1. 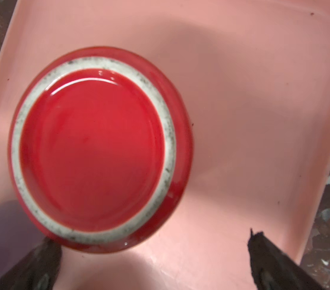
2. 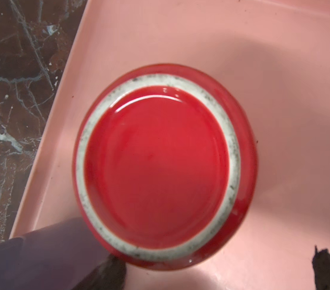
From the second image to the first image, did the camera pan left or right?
Right
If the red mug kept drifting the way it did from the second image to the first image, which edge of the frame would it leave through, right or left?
Left
